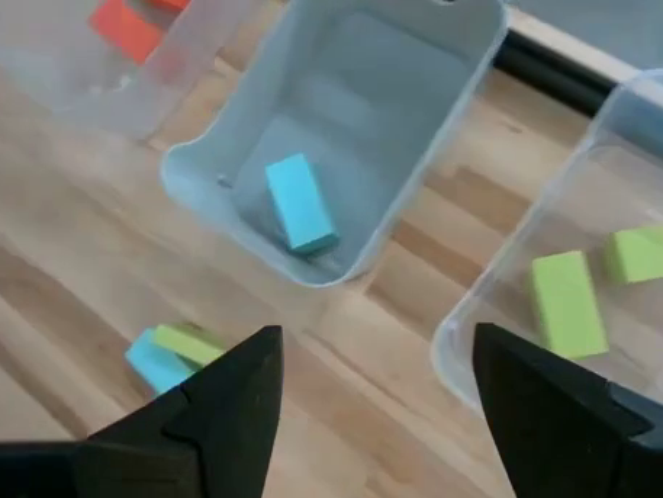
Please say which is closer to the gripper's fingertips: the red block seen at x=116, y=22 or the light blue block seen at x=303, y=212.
light blue block
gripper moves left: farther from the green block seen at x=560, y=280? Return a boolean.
true
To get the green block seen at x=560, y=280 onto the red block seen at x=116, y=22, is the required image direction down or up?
up
